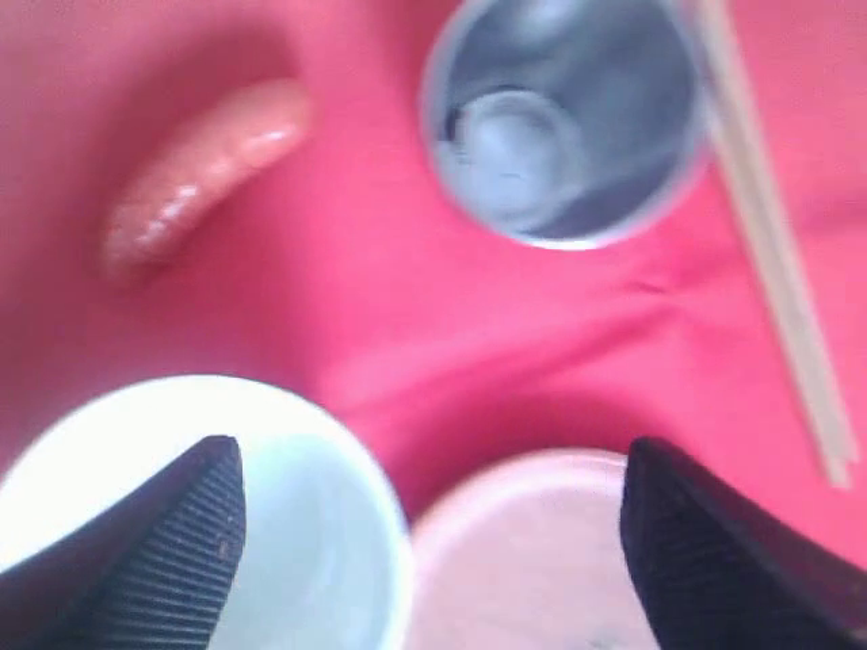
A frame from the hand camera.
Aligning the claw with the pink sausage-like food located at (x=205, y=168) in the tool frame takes 7.6 cm left and 3.6 cm up.
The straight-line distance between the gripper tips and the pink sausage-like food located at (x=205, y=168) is 15.2 cm.
